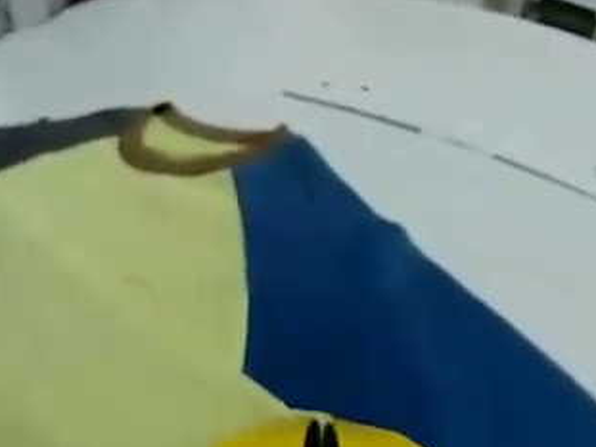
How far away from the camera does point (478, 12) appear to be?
2.134 ft

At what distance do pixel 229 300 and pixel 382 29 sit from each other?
18.50 inches

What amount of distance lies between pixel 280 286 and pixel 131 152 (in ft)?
0.548

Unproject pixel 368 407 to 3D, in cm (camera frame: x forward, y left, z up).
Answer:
(12.4, -2.3, -6.1)

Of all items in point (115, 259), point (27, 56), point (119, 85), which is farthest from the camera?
point (27, 56)

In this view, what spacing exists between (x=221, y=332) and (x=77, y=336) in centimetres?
6.4

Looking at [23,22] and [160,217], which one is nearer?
[160,217]

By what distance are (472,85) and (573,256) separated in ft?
0.737

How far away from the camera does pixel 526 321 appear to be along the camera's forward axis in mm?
146

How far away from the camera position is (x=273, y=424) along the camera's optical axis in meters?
0.101

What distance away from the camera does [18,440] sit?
110mm

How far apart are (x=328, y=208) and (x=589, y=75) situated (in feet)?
1.443

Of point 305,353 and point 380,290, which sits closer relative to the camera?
point 305,353

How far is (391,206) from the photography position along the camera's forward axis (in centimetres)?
20.9

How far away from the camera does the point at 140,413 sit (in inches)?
4.79

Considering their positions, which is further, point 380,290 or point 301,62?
point 301,62

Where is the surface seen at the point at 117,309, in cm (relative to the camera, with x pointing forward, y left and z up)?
(16.1, 7.8, -3.6)

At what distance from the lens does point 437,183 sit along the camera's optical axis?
0.223 meters

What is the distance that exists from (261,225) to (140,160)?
0.114m

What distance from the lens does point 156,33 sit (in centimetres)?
58.0

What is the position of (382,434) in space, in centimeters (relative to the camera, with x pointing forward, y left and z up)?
(9.4, -2.1, -5.5)

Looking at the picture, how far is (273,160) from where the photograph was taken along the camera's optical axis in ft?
0.784

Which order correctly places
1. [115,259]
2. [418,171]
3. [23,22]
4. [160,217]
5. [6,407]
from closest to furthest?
[6,407], [115,259], [160,217], [418,171], [23,22]
